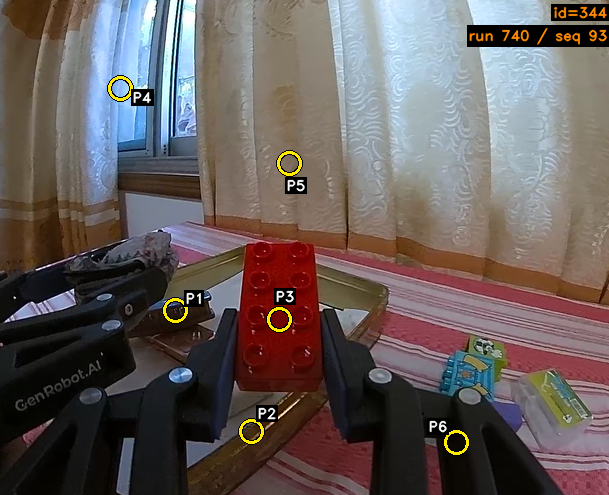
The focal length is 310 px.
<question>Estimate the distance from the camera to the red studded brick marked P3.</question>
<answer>11.1 cm</answer>
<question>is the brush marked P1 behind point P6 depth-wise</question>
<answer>yes</answer>
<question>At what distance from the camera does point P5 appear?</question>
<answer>54.6 cm</answer>
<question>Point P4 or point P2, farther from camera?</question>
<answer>point P4</answer>
